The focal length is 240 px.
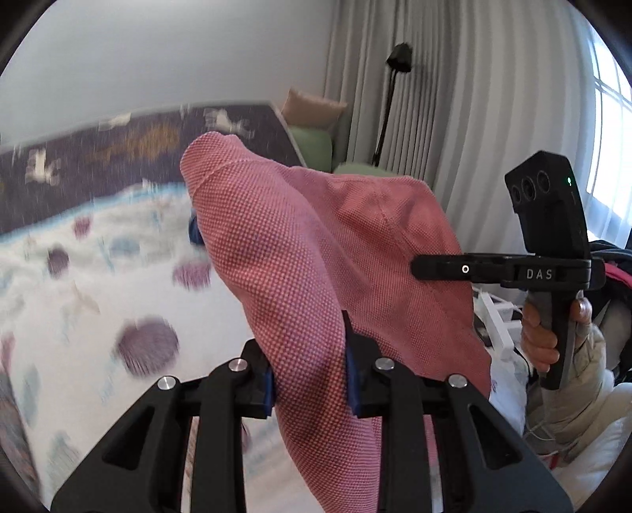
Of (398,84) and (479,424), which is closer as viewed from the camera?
(479,424)

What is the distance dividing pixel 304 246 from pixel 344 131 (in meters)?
1.552

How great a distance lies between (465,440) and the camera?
0.039 metres

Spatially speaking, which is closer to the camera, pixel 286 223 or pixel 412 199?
pixel 286 223

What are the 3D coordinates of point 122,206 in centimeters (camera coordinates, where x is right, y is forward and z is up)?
(-63.1, 60.9, 16.7)

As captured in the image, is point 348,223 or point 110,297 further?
point 110,297

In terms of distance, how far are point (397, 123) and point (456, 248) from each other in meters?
1.250

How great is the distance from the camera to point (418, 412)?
0.171 ft

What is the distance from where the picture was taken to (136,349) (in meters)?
0.263

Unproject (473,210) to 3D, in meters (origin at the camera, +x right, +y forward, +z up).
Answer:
(0.794, 1.001, 0.233)

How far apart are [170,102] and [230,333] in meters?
1.233

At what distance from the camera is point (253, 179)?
0.096 metres

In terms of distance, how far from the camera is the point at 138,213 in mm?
628

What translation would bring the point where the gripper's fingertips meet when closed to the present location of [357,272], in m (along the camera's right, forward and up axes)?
(0.027, 0.017, 0.025)

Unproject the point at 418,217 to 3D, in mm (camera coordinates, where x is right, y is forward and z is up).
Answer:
(76, 162, 29)

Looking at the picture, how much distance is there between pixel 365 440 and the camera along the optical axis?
74mm

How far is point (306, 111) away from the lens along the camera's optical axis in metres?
1.192

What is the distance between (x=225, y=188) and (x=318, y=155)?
1.342m

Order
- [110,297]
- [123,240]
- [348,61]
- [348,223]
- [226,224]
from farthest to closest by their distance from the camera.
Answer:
[348,61] > [123,240] > [110,297] > [348,223] > [226,224]

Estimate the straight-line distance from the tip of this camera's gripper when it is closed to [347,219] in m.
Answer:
0.070

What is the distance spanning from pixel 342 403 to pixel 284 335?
33 millimetres

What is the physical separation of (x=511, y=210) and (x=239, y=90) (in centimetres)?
155.8

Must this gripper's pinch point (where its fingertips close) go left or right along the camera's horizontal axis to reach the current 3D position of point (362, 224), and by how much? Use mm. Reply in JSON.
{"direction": "right", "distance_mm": 33}

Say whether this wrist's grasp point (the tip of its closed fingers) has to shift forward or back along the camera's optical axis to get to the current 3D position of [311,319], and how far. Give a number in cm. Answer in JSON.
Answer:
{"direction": "back", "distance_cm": 4.6}

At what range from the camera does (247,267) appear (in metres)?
0.087

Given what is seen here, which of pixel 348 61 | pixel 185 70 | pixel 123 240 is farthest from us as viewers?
pixel 348 61

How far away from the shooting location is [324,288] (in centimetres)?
9.3
